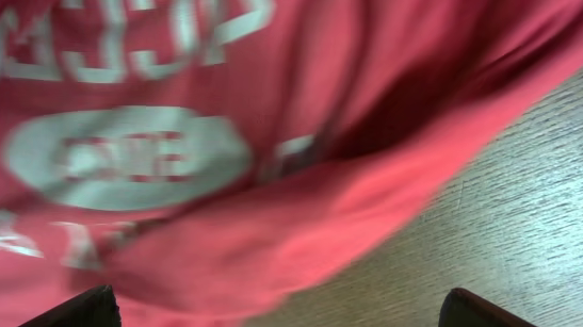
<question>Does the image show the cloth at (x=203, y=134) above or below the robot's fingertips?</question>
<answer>Above.</answer>
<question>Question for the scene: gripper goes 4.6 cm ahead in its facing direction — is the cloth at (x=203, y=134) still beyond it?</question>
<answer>Yes.</answer>
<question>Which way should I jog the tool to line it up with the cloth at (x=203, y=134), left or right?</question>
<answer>Left.</answer>
